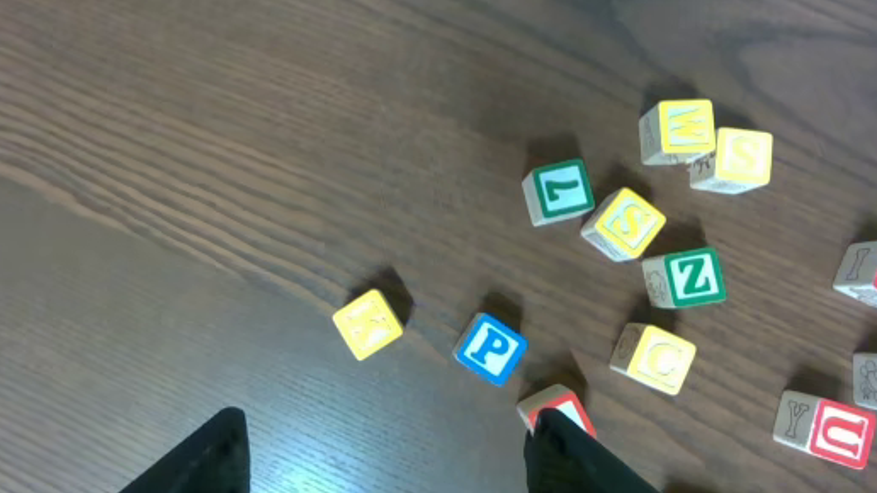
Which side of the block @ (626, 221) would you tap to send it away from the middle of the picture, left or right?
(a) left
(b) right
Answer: a
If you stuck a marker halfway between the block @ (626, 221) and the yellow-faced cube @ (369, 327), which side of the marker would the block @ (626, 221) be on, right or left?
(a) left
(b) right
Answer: b
